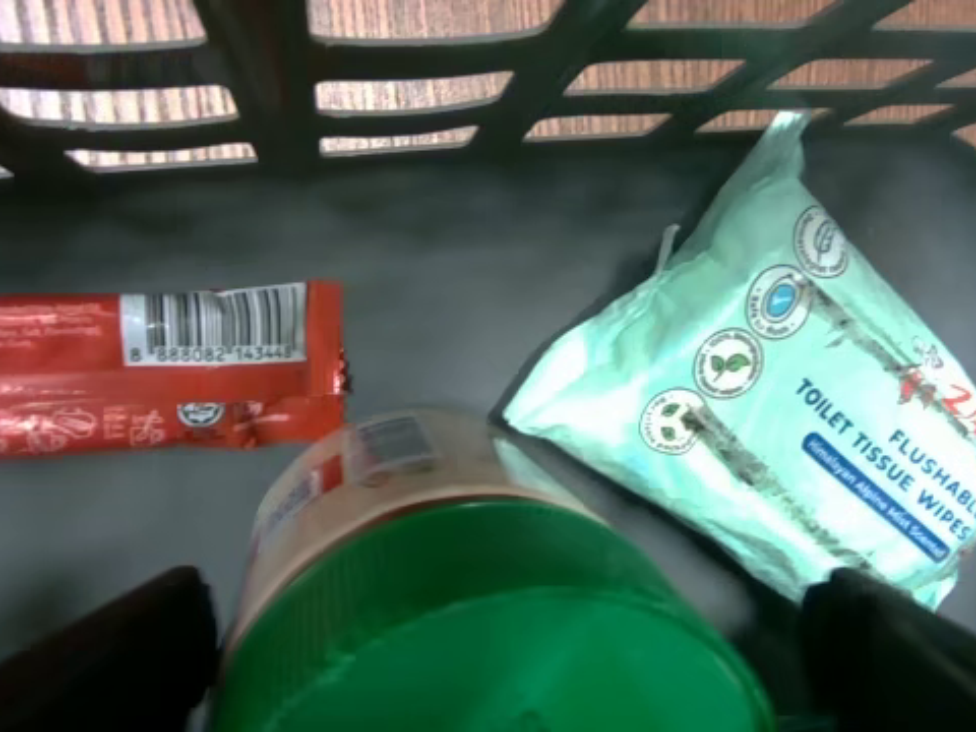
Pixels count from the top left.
[request] A cursor meant for the barcode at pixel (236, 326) was placed on the green ribbed cap at pixel (484, 619) by mistake. Which direction, as seen in this photo, corrects it: left or right?
[reply] Left
[request] If the image is cropped to the columns between its left edge and the teal packet at pixel (759, 393)'s center, is the barcode's center inside the crop?
[reply] Yes
[request] Sweeping your eyes right to left across the picture, which one do you see second, the teal packet at pixel (759, 393) or the green ribbed cap at pixel (484, 619)?
[reply] The green ribbed cap
[request] Sorting objects by depth in ascending order, with depth measured from the camera, which comes last, the green ribbed cap at pixel (484, 619) or the barcode?
[reply] The barcode
